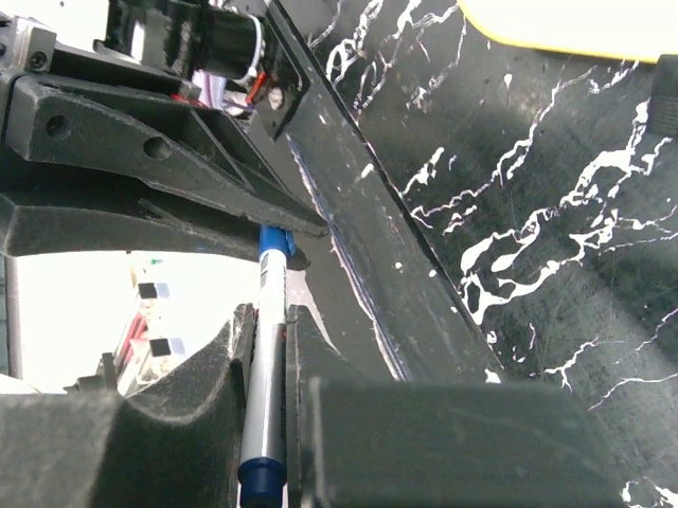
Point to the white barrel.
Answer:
(265,360)

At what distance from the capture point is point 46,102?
126 millimetres

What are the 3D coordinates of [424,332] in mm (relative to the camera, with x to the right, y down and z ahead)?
(55, 52, 306)

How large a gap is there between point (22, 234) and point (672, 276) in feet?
0.821

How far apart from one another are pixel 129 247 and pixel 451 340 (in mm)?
199

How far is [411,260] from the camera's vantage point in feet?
1.033

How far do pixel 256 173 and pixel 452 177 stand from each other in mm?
137

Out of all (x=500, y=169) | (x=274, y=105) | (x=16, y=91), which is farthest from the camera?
(x=274, y=105)

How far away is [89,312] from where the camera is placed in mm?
1138

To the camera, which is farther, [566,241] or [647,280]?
[566,241]

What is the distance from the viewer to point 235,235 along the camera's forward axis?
0.189 metres

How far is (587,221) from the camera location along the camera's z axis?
0.227 m

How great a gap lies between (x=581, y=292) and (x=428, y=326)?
99 mm

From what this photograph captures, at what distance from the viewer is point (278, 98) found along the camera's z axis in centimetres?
42.7

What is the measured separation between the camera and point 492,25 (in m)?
0.228

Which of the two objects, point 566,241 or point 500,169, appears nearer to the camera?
point 566,241

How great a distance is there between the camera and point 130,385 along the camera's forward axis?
2.707ft

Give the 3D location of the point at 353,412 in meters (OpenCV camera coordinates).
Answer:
(0.001, 0.011, 0.033)
